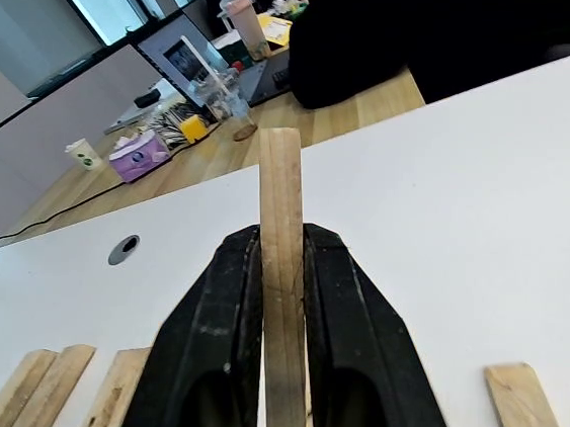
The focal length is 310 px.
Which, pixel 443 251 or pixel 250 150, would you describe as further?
pixel 250 150

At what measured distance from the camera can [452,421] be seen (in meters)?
0.17

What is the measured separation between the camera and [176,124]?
2.753 feet

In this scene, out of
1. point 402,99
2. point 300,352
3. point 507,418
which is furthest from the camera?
point 402,99

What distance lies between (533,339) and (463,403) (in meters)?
0.06

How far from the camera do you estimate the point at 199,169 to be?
25.86 inches

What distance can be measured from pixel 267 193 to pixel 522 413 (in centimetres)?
18.2

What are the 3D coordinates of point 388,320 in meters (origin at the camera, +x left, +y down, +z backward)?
(-0.020, 0.021, -0.060)

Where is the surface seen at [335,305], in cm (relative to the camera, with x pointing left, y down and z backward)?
(-1.0, 1.8, -6.1)

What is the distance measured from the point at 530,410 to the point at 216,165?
593 millimetres

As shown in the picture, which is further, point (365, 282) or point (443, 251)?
point (443, 251)

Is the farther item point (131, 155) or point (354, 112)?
point (131, 155)

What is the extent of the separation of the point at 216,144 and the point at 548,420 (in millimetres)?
691

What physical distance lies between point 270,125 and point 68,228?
0.50 metres

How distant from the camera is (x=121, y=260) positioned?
474 mm

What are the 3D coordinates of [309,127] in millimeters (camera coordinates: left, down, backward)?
(-45, -159, -579)

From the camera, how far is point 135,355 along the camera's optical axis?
0.905ft

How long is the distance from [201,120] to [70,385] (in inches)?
26.24

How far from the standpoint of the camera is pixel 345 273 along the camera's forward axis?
70 mm

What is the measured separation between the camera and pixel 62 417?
293 millimetres

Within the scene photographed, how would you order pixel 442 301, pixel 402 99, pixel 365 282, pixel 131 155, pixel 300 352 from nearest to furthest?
pixel 365 282 < pixel 300 352 < pixel 442 301 < pixel 402 99 < pixel 131 155

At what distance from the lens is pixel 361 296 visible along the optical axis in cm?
6.3

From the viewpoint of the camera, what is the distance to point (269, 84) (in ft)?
2.71
